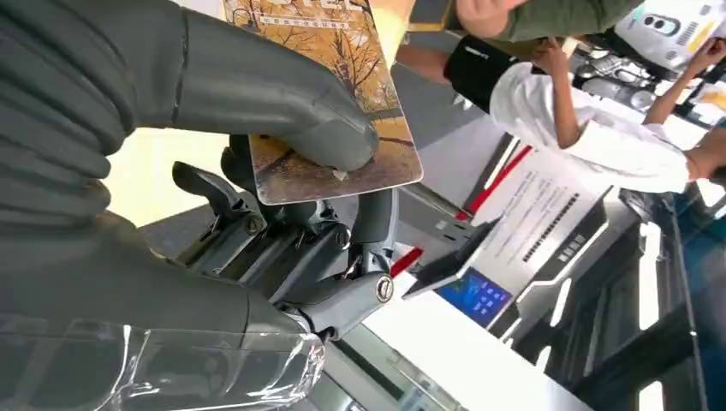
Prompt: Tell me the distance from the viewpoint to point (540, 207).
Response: 504.9 centimetres

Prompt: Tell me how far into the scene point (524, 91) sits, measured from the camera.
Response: 160.0 centimetres

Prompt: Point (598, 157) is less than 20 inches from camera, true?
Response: No

